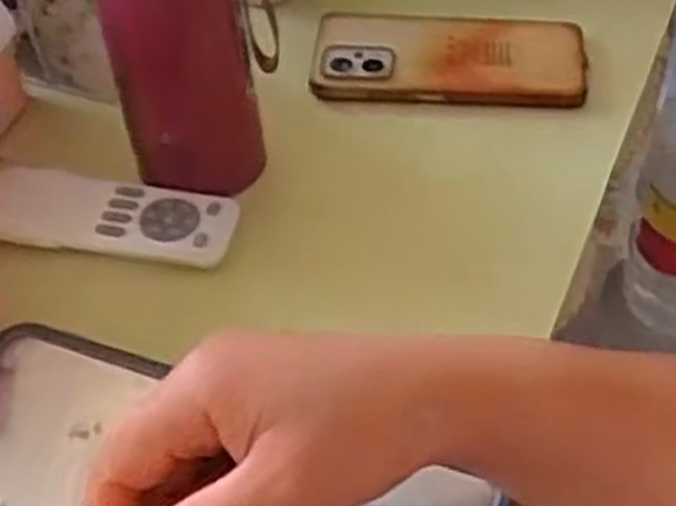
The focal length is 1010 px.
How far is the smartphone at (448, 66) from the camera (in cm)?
61.3
